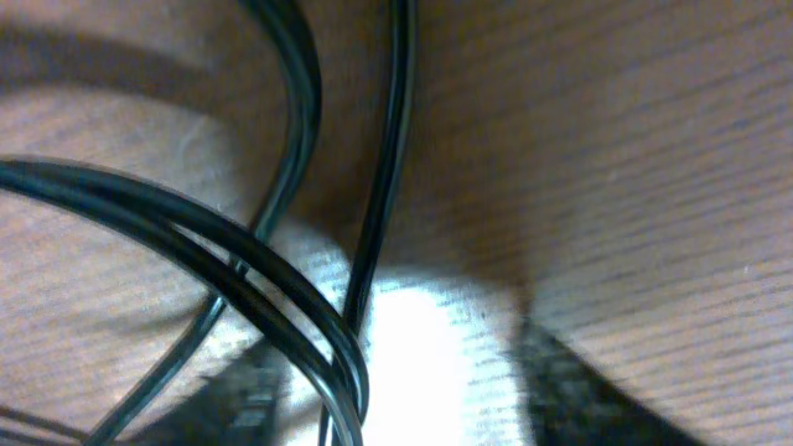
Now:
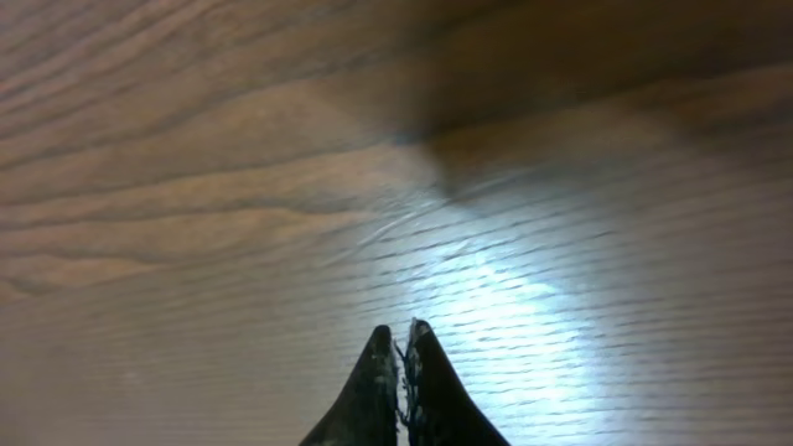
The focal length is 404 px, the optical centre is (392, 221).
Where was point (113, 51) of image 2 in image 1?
out of view
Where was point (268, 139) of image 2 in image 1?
out of view
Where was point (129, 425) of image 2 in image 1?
out of view
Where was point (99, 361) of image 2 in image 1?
out of view
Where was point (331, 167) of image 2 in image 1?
out of view
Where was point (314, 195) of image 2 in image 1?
out of view
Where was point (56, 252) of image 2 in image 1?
out of view
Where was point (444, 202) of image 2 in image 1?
out of view
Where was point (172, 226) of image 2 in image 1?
out of view
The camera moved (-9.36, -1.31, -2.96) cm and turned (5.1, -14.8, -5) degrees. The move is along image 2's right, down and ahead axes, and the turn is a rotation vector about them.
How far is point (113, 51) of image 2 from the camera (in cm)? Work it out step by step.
In image 1: out of view, so can't triangulate
Estimated depth ≈ 14.4 cm
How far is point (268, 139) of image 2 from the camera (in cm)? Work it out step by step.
In image 1: out of view, so can't triangulate
Estimated depth ≈ 13.9 cm
